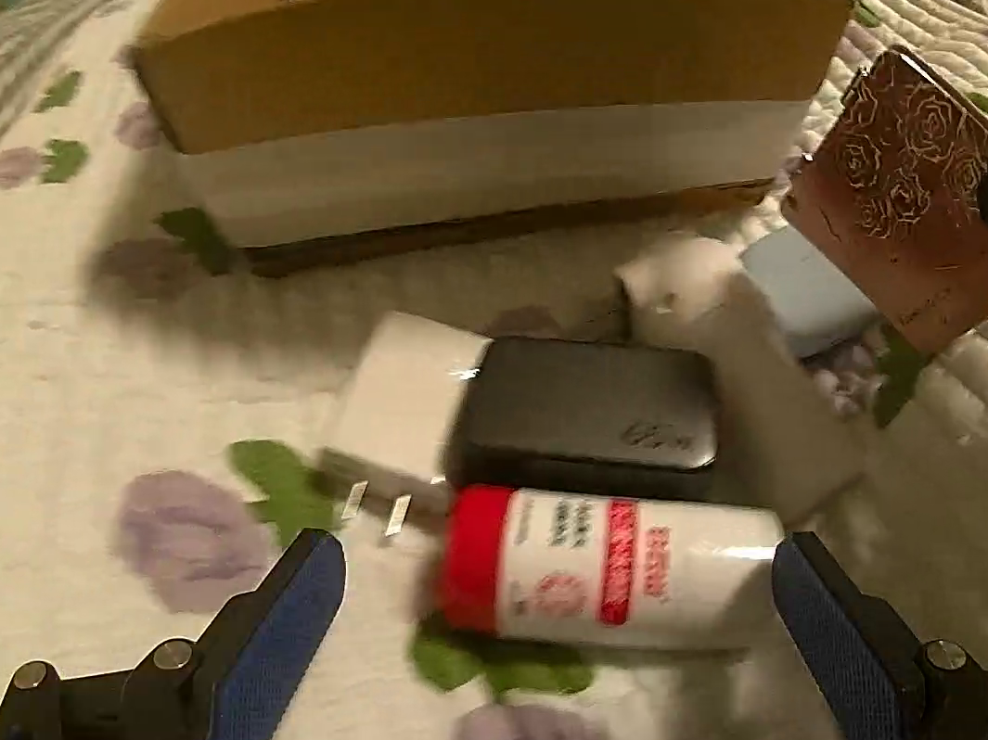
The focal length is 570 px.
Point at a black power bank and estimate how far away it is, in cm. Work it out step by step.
Position in the image: (589, 409)
Endpoints: (456, 412), (717, 423)
Size in the image = sqrt((717 - 456)^2 + (423 - 412)^2) = 261 px
Real size: about 6.8 cm
Depth = focal length * real size / size in the image = 570 * 6.8 / 261 = 14.9 cm
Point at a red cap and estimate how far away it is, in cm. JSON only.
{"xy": [474, 558], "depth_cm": 11.7}
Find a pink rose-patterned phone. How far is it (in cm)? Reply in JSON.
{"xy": [914, 191], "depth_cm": 11.2}
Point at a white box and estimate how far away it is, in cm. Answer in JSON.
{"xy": [404, 395], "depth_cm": 16.0}
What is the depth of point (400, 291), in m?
0.198
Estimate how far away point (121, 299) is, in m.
0.153
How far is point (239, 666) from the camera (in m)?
0.066
